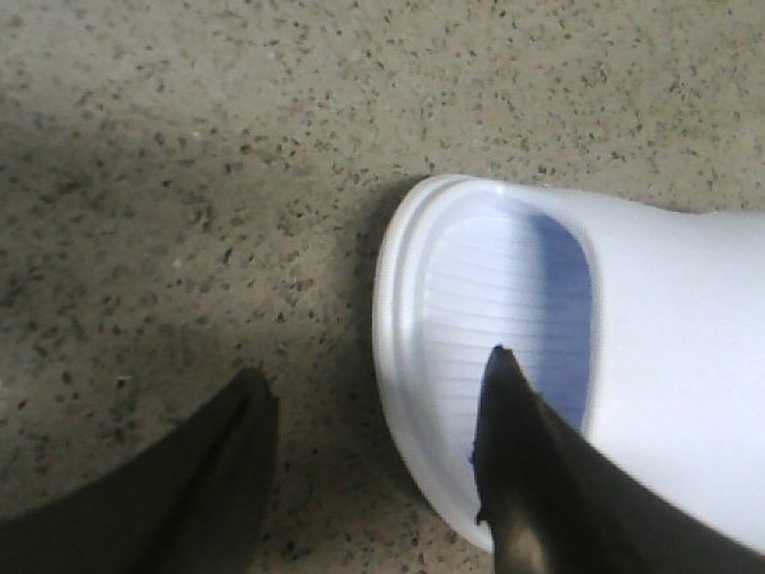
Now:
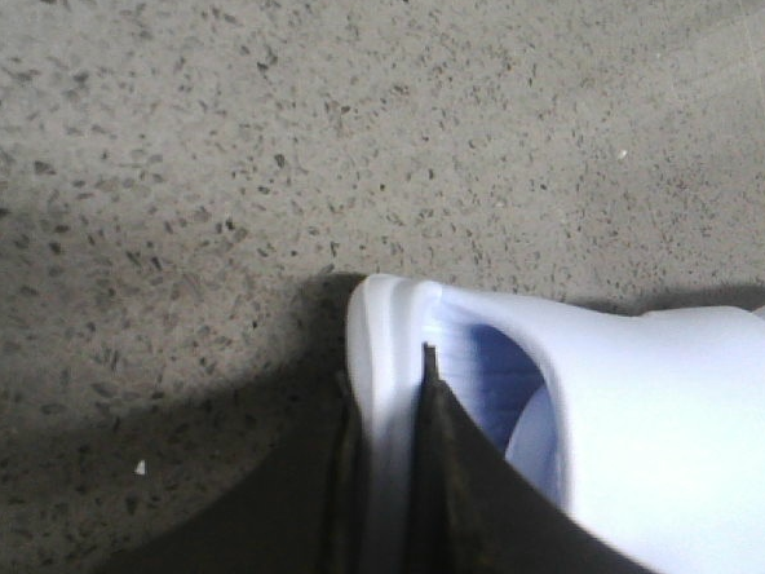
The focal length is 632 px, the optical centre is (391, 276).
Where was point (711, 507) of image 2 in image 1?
out of view
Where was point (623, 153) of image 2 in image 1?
out of view
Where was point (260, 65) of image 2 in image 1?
[709, 182]
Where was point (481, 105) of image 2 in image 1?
out of view
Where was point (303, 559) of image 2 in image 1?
on the gripper
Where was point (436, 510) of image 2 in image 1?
on the gripper
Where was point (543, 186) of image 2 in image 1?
out of view
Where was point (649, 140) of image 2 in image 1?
out of view
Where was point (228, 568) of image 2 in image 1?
on the gripper
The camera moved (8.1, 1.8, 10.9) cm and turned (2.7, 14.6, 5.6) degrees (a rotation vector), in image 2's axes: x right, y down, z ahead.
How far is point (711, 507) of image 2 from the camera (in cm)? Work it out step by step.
In image 1: out of view, so can't triangulate
Estimated depth ≈ 17.7 cm
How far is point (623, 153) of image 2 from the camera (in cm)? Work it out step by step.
In image 1: out of view, so can't triangulate
Estimated depth ≈ 24.6 cm
